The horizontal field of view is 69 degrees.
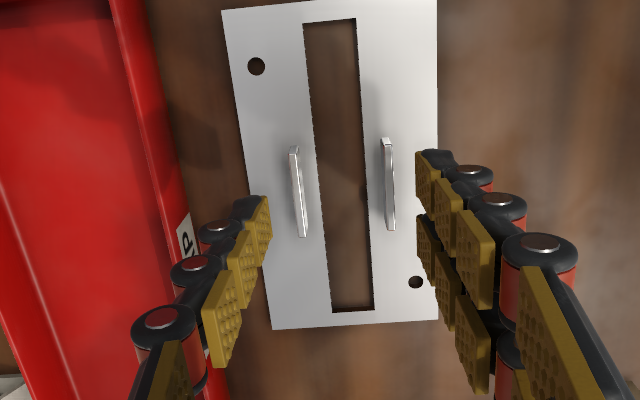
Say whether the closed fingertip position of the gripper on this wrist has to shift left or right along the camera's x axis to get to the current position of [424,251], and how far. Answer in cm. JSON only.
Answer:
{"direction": "right", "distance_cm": 3.1}

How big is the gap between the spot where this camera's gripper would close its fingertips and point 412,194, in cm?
6.0

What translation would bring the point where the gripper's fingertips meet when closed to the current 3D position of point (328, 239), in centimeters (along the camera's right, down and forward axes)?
(-0.4, 0.8, 6.2)

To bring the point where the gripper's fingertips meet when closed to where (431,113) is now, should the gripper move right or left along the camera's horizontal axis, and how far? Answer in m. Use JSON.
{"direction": "right", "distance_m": 0.040}

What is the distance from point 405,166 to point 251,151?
69 millimetres

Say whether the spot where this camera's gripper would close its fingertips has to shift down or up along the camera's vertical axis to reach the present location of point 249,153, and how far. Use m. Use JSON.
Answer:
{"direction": "up", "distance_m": 0.032}

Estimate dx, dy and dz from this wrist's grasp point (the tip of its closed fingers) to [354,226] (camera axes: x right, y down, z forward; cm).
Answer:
(0.8, 0.1, 5.9)

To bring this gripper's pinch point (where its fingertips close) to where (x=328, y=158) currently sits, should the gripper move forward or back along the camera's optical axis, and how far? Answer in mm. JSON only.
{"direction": "forward", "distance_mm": 46}

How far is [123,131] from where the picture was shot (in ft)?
0.684

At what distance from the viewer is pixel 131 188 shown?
21.9 cm

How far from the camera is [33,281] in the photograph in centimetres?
23.7

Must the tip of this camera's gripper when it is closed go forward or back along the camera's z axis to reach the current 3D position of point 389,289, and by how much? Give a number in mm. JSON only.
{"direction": "forward", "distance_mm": 67}

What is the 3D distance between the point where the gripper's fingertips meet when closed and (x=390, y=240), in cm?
6.3

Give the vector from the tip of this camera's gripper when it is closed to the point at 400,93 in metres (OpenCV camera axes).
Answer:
(0.026, -0.057, 0.031)

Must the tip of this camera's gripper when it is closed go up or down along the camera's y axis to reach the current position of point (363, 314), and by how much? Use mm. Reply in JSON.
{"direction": "down", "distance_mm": 47}

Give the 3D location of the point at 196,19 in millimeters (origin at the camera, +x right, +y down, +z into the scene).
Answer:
(-51, -75, 194)

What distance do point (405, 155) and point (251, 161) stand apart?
2.72 inches

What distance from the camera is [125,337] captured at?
0.250 metres

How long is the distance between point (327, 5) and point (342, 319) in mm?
150

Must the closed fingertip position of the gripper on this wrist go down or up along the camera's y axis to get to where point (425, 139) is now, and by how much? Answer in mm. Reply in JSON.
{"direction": "up", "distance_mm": 38}
